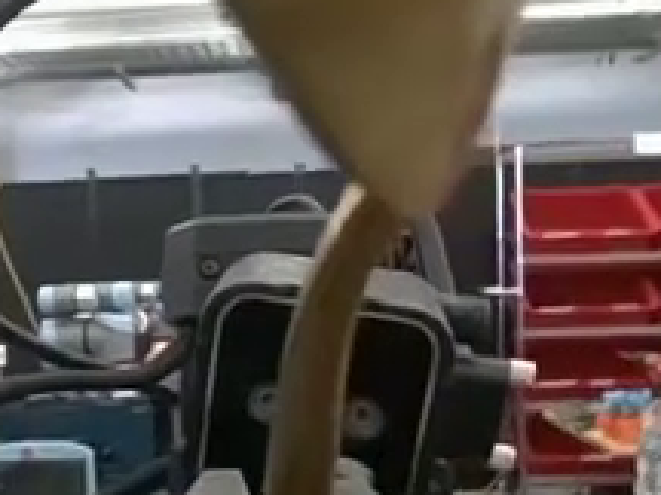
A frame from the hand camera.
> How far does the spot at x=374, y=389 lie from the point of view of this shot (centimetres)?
20.1 centimetres.
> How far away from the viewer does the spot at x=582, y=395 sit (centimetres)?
412.1 centimetres.
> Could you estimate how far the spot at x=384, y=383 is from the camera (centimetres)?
20.1 centimetres.
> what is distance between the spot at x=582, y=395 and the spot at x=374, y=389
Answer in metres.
4.081 metres.
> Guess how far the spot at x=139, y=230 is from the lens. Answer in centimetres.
448.1 centimetres.
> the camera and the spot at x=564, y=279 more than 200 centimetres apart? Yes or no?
Yes.
